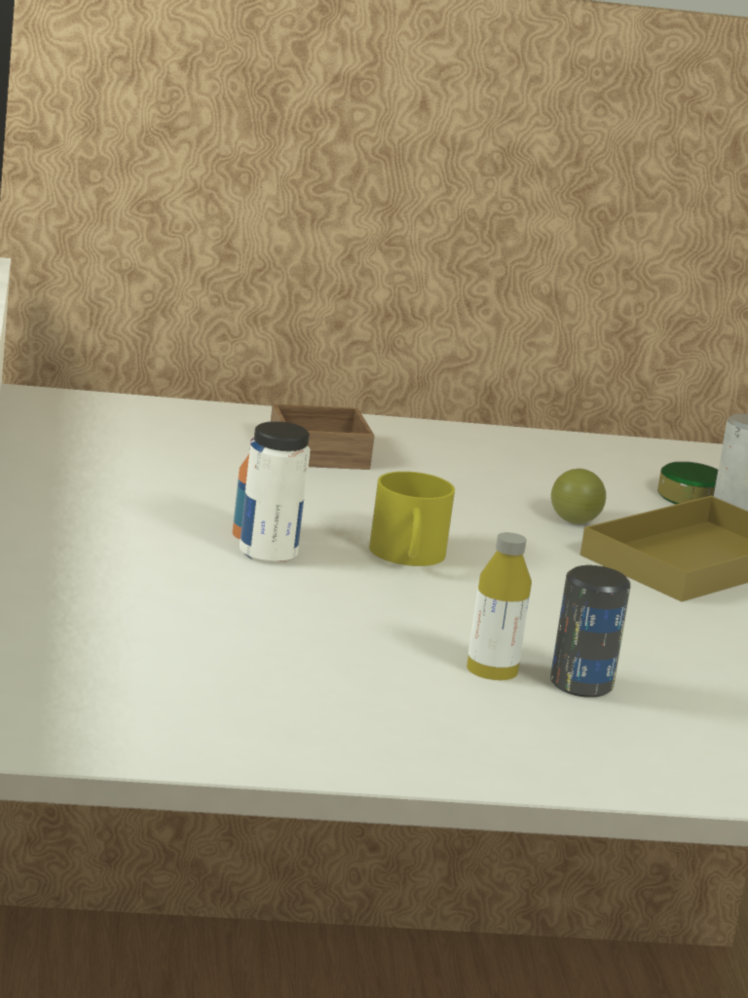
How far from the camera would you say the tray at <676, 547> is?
around 3.03 m
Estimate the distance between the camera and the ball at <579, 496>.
around 3.04 m
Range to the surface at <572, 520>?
around 3.06 m
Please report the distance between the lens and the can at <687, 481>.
around 3.17 m
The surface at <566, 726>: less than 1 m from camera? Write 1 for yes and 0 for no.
0
